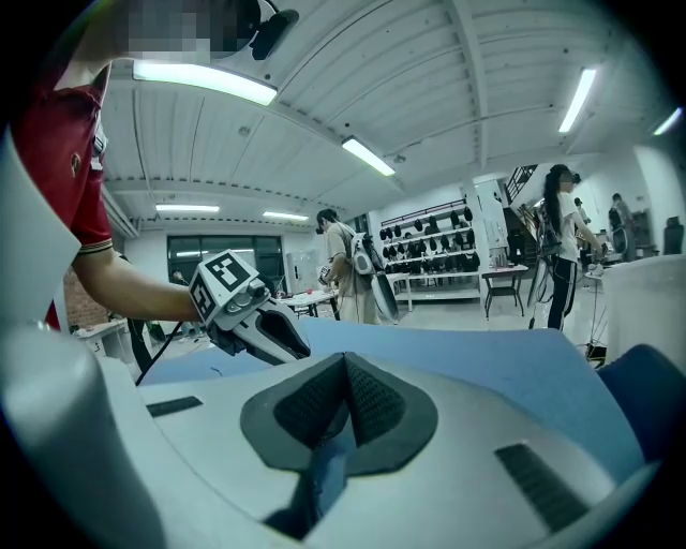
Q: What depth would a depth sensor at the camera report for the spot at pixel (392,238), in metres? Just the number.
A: 3.60
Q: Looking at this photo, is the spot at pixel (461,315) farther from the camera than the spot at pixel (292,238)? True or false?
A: false
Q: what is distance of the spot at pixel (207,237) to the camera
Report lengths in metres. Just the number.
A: 3.81
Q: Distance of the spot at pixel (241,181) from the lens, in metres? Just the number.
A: 2.54
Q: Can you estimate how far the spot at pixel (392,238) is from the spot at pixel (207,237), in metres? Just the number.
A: 5.14
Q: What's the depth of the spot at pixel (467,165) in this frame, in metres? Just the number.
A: 2.63
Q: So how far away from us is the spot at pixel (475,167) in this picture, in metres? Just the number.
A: 2.54
